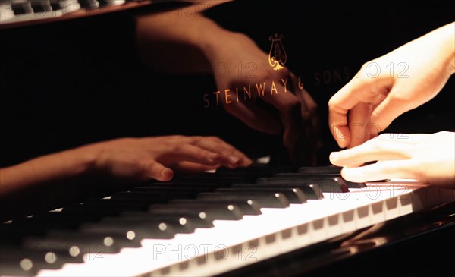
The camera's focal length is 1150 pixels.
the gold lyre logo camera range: 1201 mm
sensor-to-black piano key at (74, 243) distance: 943 mm
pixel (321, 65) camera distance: 1261 mm
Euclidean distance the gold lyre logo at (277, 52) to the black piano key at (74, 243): 359 mm
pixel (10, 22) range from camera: 981 mm
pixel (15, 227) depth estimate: 987 mm
